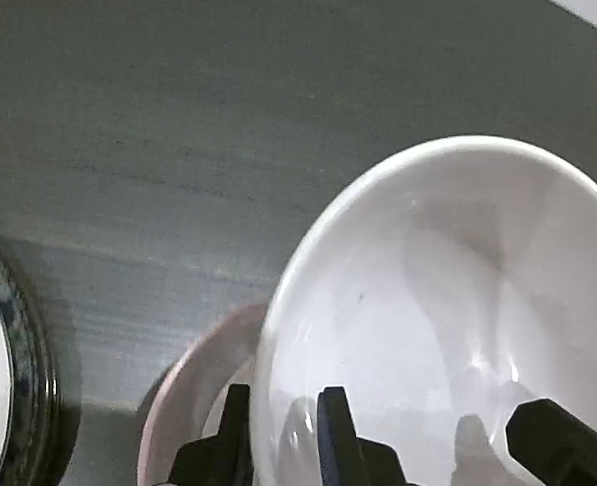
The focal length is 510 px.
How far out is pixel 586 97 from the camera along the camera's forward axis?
39.9 centimetres

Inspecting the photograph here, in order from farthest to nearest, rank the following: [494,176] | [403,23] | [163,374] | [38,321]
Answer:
[403,23] > [163,374] > [38,321] > [494,176]

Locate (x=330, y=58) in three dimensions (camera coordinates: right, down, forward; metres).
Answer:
(0.021, -0.122, 0.320)

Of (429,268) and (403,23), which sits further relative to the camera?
(403,23)

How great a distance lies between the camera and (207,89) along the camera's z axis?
0.286m

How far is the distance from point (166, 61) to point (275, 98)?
7.0 centimetres

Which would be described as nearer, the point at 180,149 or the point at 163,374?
the point at 163,374

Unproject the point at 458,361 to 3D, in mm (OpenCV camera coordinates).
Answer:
(47, 34, 140)

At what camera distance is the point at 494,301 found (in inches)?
5.48

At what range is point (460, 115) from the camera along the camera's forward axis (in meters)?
0.336

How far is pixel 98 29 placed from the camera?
0.924ft

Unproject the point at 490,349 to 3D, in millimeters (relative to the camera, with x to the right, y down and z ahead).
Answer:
(57, 31, 142)

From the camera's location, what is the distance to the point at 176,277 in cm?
24.4

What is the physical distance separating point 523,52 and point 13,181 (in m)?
0.401

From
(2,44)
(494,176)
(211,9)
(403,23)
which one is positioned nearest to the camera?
(494,176)

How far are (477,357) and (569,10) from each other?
0.485 meters

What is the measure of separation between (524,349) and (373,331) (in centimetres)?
4.9

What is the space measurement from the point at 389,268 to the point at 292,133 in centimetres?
17.4

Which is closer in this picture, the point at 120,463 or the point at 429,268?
the point at 429,268

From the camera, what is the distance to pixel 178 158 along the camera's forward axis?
266mm

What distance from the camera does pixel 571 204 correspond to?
116 millimetres

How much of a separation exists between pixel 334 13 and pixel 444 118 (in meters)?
0.108

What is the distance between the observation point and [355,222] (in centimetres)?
11.6
